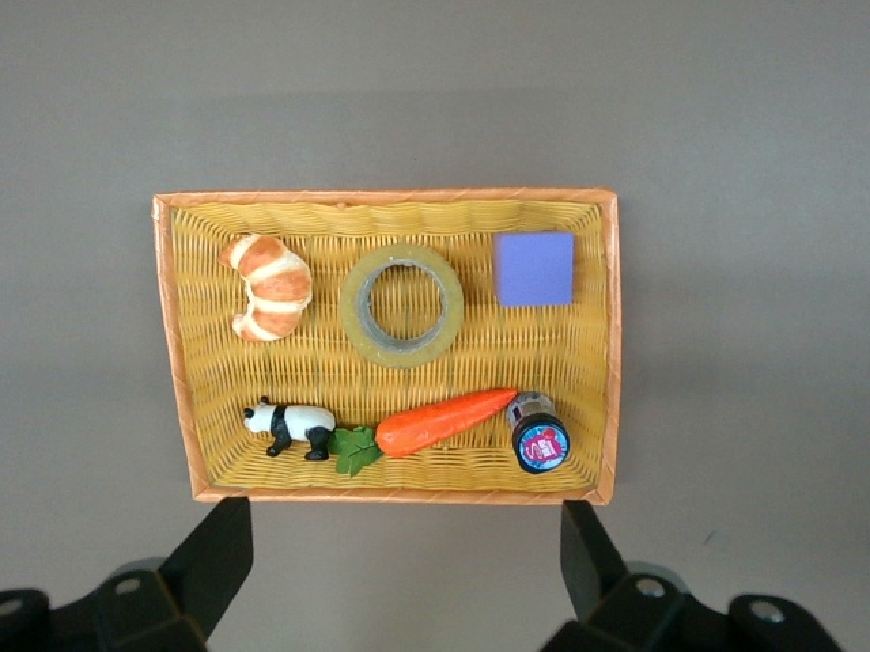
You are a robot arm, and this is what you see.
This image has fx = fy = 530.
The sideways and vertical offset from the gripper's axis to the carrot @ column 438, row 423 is 9 millimeters to the right and 55 millimeters down.
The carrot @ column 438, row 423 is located 344 millimeters from the end effector's fingertips.
